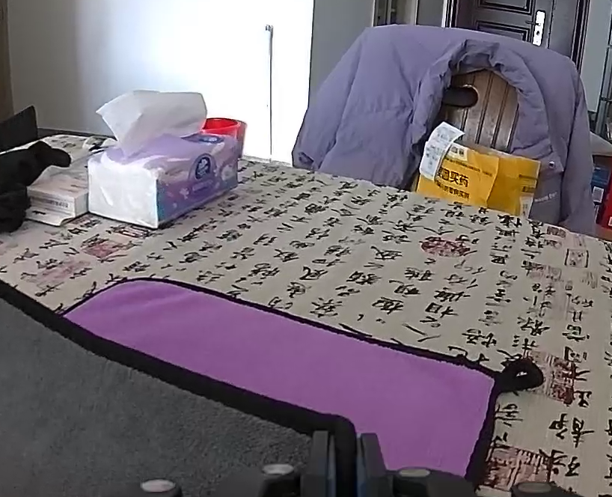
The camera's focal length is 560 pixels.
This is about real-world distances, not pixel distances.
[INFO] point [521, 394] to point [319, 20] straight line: 2.80 metres
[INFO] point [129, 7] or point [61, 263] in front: point [61, 263]
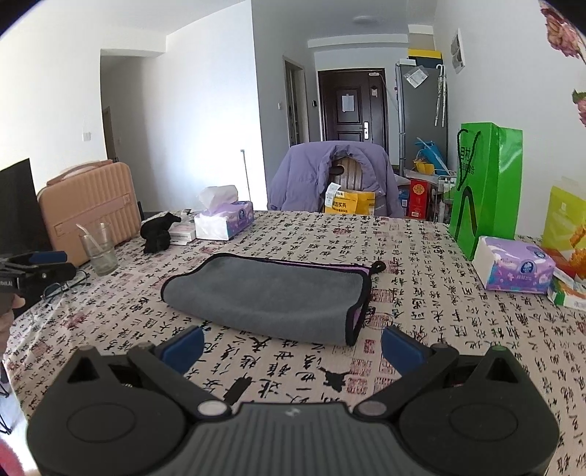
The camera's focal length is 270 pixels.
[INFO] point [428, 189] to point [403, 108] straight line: 1.41 metres
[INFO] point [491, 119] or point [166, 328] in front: point [166, 328]
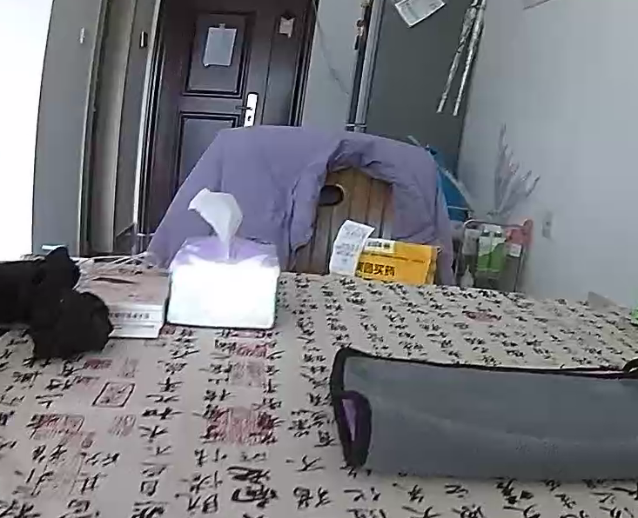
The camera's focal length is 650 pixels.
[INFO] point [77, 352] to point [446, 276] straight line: 0.84 metres
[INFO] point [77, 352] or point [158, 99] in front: point [77, 352]
